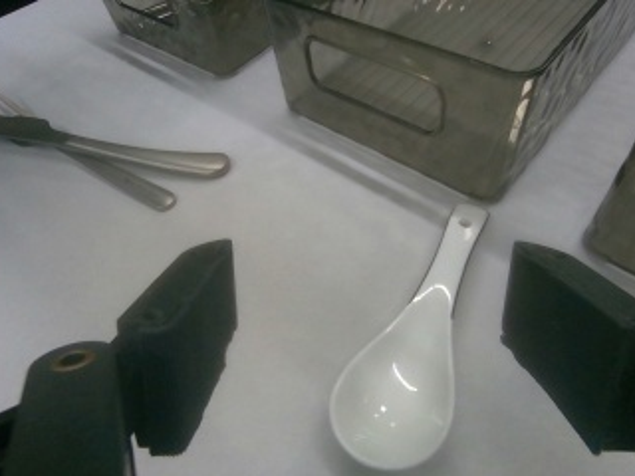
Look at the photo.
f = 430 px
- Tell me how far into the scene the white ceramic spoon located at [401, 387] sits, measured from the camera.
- 16.7 centimetres
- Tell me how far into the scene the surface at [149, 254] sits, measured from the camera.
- 22.9 centimetres
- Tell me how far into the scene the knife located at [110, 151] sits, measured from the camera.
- 27.0 centimetres
